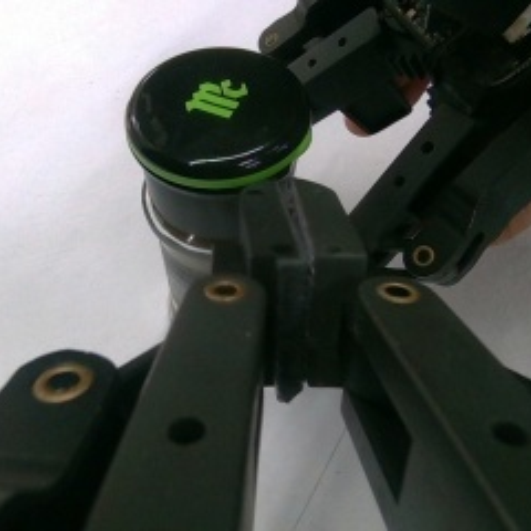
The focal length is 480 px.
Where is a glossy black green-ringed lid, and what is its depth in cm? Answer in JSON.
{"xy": [217, 116], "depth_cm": 10.2}
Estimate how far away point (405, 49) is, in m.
0.130
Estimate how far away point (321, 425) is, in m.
0.176
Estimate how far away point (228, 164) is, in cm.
9.7
